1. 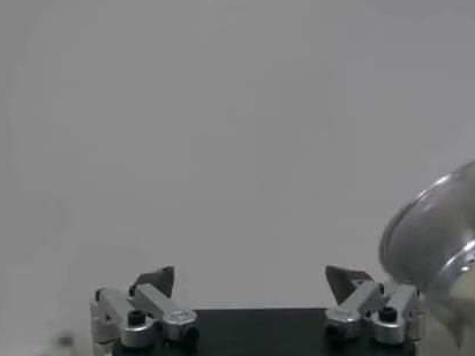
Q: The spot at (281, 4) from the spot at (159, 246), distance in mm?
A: Best guess: 420 mm.
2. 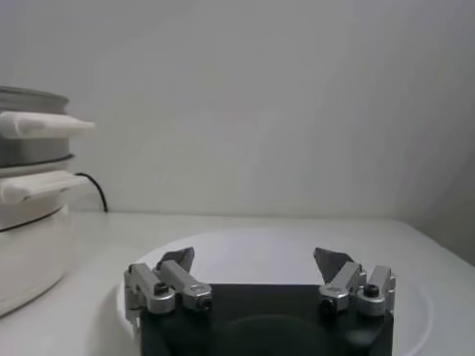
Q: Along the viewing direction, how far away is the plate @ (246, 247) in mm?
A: Approximately 457 mm.
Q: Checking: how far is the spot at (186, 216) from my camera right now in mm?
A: Around 673 mm.
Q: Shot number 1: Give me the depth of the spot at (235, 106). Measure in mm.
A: 593 mm.
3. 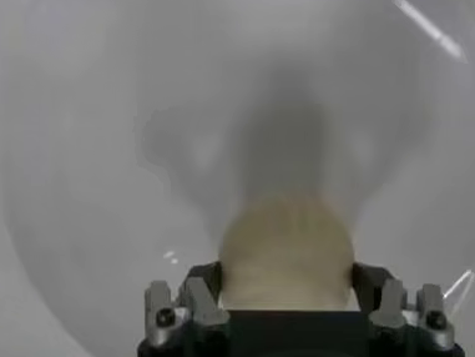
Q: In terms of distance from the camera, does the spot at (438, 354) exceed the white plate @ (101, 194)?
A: no
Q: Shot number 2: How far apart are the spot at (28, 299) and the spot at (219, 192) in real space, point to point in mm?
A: About 412 mm apart.
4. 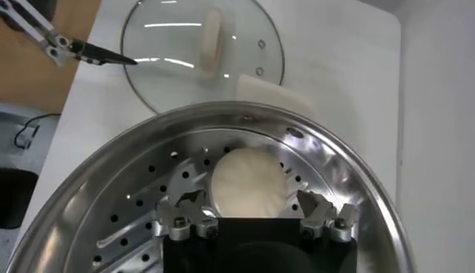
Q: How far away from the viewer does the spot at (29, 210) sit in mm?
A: Somewhere near 337 mm.
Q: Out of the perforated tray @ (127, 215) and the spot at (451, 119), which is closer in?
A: The perforated tray @ (127, 215).
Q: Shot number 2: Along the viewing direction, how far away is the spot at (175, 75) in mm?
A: Around 645 mm.
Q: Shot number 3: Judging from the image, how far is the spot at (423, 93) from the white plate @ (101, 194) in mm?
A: Close to 219 mm.
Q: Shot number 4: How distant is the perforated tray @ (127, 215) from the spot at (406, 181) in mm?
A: approx 487 mm
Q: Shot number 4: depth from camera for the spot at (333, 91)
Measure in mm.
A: Depth: 486 mm.
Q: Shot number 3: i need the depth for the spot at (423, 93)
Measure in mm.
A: 266 mm, roughly.
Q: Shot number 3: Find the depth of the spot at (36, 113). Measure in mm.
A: Roughly 249 mm.
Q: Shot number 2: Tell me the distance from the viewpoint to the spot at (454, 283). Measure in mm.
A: 399 mm from the camera.
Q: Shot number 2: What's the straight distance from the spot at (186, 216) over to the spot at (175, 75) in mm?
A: Straight line: 290 mm.
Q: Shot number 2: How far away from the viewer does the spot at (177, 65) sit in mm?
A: Close to 641 mm.
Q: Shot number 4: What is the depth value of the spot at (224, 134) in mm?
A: 257 mm or so.
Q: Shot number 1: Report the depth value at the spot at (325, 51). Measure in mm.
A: That's 578 mm.
